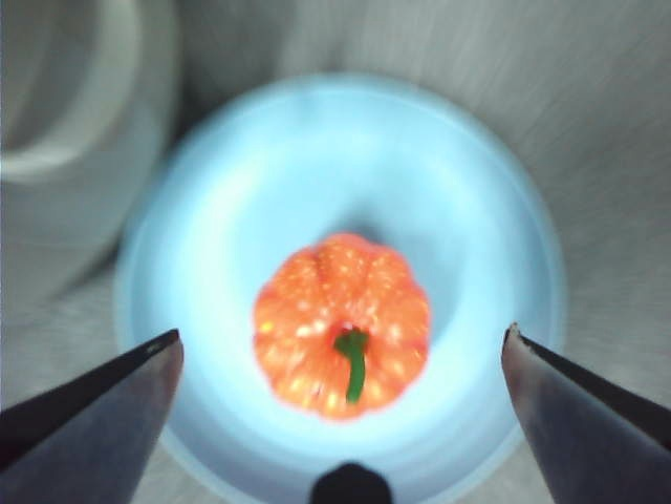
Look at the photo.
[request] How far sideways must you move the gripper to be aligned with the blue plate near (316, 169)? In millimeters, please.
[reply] left 14
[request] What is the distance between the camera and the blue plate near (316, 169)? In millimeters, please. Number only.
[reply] 239
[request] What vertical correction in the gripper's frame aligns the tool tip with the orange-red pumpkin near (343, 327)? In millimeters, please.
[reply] down 20
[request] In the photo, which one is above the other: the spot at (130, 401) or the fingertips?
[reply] the fingertips
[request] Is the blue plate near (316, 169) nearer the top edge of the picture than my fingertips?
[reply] yes
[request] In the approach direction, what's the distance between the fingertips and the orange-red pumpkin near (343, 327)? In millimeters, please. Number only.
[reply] 43
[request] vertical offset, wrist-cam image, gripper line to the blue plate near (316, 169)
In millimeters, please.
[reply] up 24
